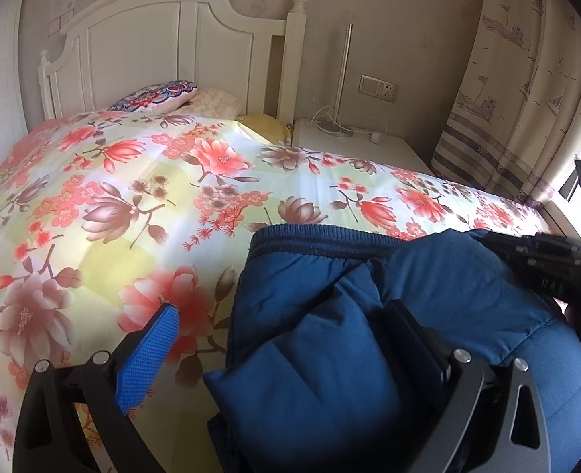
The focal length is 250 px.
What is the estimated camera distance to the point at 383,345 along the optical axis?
89mm

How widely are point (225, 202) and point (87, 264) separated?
15.7 centimetres

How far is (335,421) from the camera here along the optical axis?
2.46 inches

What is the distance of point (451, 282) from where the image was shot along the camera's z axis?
0.329 feet

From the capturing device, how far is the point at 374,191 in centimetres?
32.1

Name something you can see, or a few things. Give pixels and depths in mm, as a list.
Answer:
- floral bedspread (129, 197): 196 mm

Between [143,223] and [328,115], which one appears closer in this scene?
[143,223]

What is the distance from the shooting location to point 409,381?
73 mm

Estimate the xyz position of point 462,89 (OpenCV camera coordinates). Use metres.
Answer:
(0.663, -0.554, 0.647)

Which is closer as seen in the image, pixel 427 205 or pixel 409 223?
pixel 409 223

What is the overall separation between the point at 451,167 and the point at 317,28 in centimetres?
74.6

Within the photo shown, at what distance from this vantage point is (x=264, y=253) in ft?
0.402

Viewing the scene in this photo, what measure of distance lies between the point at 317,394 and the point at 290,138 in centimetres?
85.7

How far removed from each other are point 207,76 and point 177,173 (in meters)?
0.868

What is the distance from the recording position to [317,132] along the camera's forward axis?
0.876 m

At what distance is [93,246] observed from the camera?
0.496 feet

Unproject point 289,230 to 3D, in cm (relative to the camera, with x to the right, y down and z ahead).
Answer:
(-0.1, -0.3, 13.3)

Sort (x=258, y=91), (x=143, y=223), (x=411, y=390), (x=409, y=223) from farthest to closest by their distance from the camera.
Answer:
(x=258, y=91), (x=409, y=223), (x=143, y=223), (x=411, y=390)
